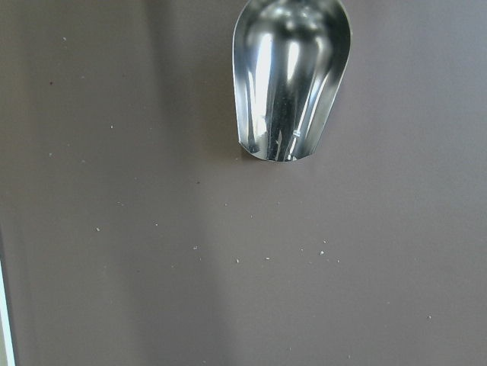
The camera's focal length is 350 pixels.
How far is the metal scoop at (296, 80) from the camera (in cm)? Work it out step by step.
Real size ~ 8.8 cm
Opposite edges: (234, 80), (340, 80)
Apparent size = 340 - 234 = 106 px
Depth = focal length * real size / apparent size = 350 * 8.8 / 106 = 29.1 cm
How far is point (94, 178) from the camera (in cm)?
33.5
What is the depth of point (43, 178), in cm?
33.6
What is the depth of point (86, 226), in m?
0.338
